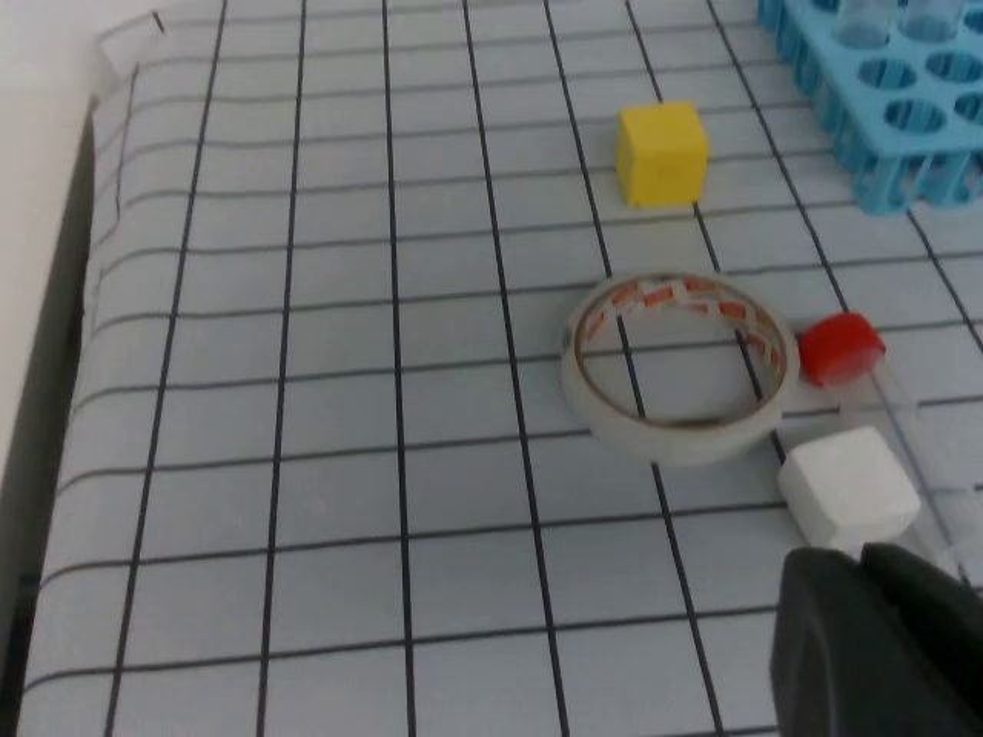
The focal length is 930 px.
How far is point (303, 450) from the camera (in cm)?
37.9
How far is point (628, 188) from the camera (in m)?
0.459
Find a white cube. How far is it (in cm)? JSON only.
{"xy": [848, 481], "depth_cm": 32.8}
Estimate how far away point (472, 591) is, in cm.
33.7
